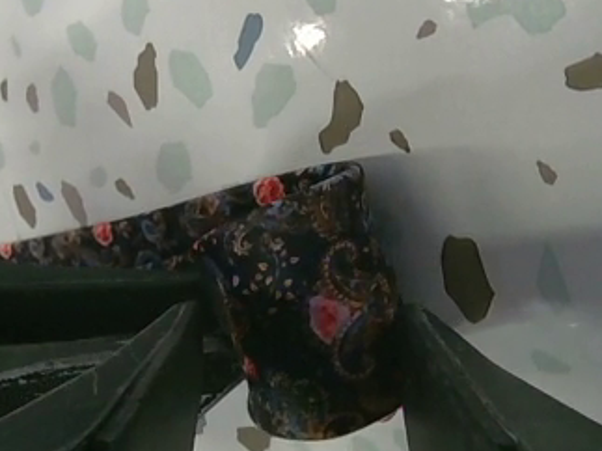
Depth estimate for the spot at [431, 429], please.
A) 11.1 cm
B) 6.2 cm
C) 1.9 cm
D) 3.5 cm
A
Estimate depth: the spot at [15, 172].
A) 29.6 cm
B) 16.7 cm
A
Tell me the distance between the spot at [347, 187] and the spot at [582, 358].
A) 6.0 cm
B) 4.2 cm
C) 8.7 cm
A
Is the spot at [347, 187] nearer to the camera than the spot at [120, 373], or the other way round?
A) the spot at [347, 187]
B) the spot at [120, 373]
B
